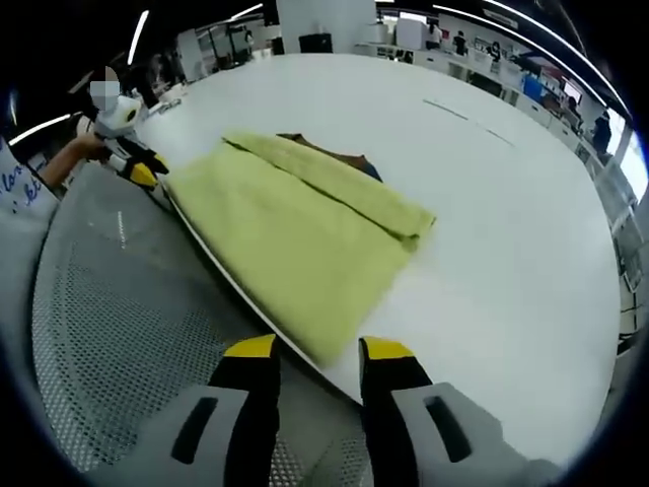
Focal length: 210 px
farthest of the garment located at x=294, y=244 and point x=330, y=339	garment located at x=294, y=244
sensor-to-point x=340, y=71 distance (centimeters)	59.1
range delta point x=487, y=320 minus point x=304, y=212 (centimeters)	-7.5
